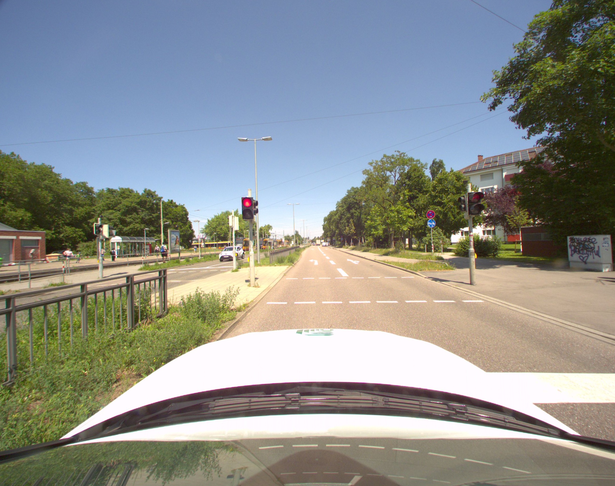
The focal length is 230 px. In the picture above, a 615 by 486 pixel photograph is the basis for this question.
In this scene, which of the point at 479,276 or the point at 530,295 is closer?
the point at 530,295

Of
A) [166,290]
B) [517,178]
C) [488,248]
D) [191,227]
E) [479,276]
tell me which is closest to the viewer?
[166,290]

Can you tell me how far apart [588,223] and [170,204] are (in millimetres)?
85285

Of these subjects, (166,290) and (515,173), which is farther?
(515,173)

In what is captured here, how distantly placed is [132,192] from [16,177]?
58.8ft

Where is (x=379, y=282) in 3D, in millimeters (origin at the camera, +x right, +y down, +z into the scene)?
(2579, 1510, 8693)

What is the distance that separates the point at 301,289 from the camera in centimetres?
753

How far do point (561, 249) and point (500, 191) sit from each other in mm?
24509

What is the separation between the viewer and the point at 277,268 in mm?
13261

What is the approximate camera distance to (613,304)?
487 cm

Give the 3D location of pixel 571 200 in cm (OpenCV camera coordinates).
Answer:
(1223, -191, 1082)

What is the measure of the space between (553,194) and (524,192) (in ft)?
7.44

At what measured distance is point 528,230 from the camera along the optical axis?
17.7 m

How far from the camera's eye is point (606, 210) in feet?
30.9

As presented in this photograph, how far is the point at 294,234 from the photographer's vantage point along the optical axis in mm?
41934

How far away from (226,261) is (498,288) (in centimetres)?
2226

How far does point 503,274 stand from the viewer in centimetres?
899

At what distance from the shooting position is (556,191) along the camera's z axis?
35.6ft

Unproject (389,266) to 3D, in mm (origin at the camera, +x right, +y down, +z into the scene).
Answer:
(4812, 1493, 14185)

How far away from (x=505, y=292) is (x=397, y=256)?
14.0 meters

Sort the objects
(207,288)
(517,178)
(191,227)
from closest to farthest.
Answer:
(207,288) < (517,178) < (191,227)

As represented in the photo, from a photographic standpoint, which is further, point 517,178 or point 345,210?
point 345,210

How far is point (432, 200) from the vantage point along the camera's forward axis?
30.3 metres
